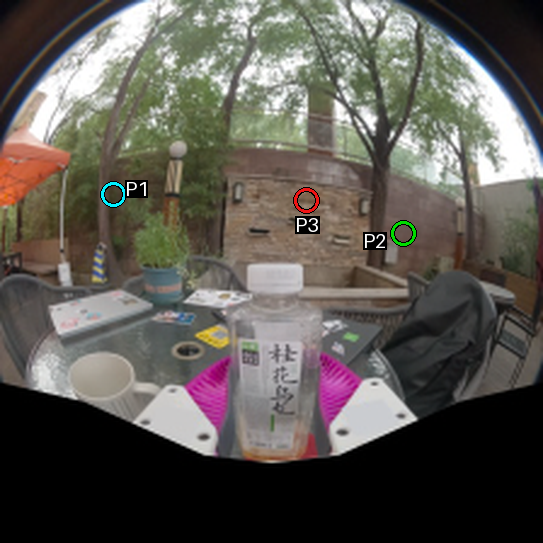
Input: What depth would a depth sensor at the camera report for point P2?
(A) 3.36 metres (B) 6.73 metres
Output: (A)
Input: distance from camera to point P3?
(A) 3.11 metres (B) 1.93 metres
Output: (A)
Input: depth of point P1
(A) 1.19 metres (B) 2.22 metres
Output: (B)
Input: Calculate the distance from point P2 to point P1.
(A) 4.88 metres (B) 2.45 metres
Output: (A)
